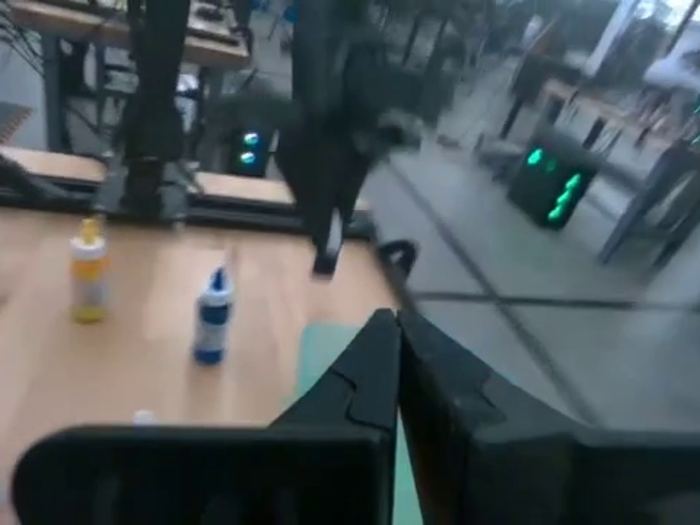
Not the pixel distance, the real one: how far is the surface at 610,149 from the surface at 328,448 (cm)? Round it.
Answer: 424 centimeters
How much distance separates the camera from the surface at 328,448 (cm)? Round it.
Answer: 3 centimeters
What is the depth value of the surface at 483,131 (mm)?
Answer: 4828 millimeters
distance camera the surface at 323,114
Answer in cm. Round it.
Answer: 30 centimeters
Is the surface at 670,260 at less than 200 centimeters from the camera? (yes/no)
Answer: No
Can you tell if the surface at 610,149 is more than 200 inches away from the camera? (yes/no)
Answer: No
